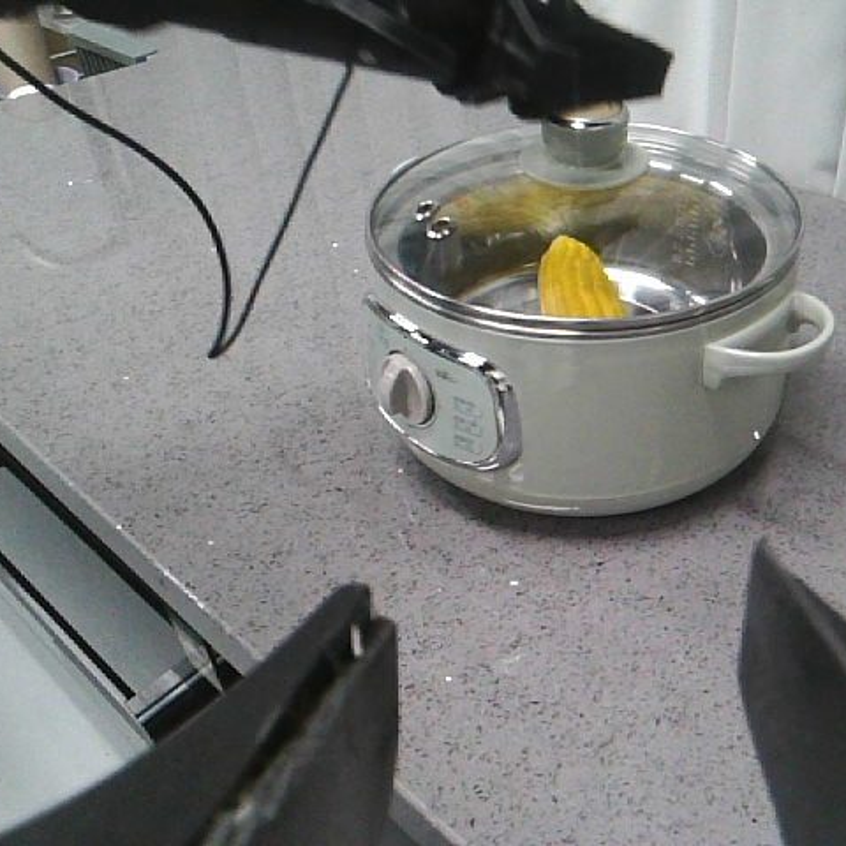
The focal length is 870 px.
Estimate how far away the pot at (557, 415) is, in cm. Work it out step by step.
Actual size ~ 22.8 cm
Opposite edges: (368, 371), (794, 264)
Size in pixels = sqrt((794 - 368)**2 + (371 - 264)**2) = 439 px
Depth = focal length * actual size / size in pixels = 870 * 22.8 / 439 = 45.2 cm
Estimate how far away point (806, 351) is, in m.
0.397
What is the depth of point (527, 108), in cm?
40.9
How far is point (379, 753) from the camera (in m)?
0.107
